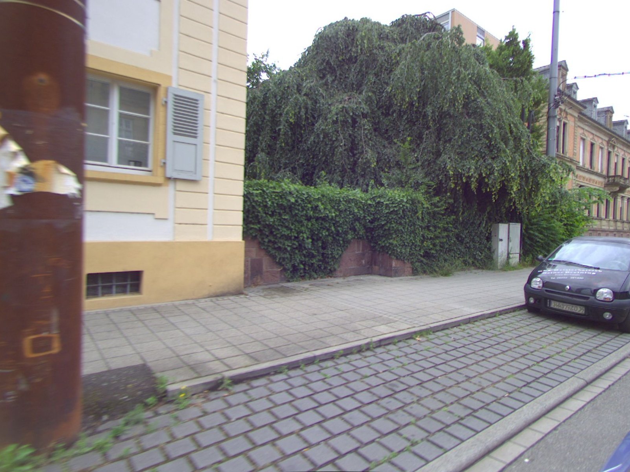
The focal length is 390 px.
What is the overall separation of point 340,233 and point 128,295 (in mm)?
4657

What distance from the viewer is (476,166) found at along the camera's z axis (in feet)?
33.1

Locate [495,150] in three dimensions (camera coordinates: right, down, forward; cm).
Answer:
(484, -220, 1019)

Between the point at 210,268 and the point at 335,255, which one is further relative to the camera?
the point at 335,255

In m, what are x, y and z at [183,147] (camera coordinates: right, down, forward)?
(-2.04, -1.34, 6.19)

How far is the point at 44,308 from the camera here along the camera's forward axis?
525 cm

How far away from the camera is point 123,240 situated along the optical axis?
5.84 m

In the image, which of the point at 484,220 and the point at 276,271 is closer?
the point at 276,271

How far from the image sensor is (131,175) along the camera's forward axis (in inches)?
228

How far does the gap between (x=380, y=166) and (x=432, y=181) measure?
60.1 inches

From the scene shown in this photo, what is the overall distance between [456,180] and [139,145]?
25.0 feet

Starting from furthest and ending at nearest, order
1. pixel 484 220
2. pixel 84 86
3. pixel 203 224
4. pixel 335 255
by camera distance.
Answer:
pixel 484 220 → pixel 335 255 → pixel 203 224 → pixel 84 86

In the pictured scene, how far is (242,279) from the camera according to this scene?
6.93m

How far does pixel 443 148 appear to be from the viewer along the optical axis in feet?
35.5

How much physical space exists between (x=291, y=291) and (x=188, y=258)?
1975 millimetres

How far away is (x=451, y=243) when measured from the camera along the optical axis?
10.9m

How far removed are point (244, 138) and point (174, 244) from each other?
211cm

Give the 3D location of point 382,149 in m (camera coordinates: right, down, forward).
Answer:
(1.98, -2.45, 11.34)

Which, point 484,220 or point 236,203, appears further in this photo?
point 484,220

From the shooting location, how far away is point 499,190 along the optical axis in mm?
12092

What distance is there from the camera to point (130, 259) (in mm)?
5848

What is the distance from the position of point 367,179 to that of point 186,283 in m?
5.56

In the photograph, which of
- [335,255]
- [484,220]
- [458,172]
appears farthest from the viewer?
[484,220]
